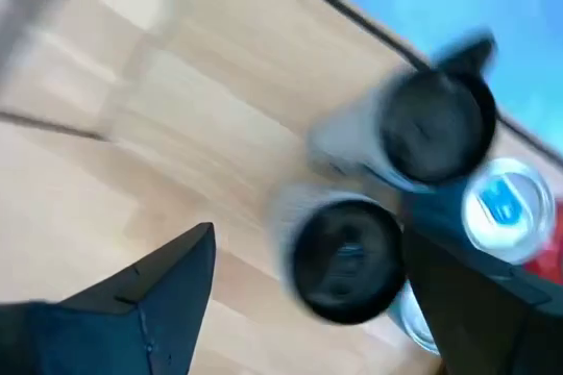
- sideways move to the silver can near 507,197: 10 centimeters right
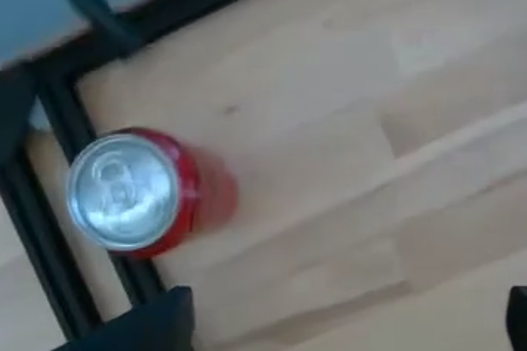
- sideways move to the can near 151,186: 8 centimeters left
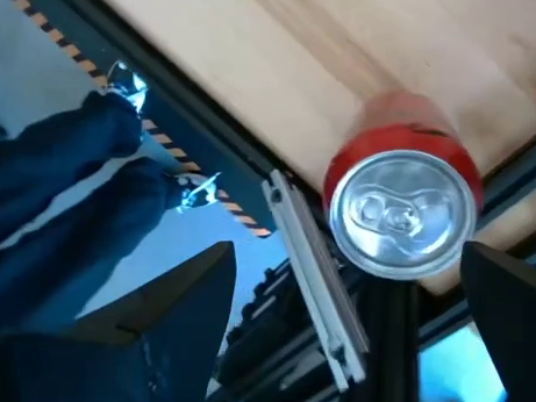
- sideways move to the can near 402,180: 2 centimeters right
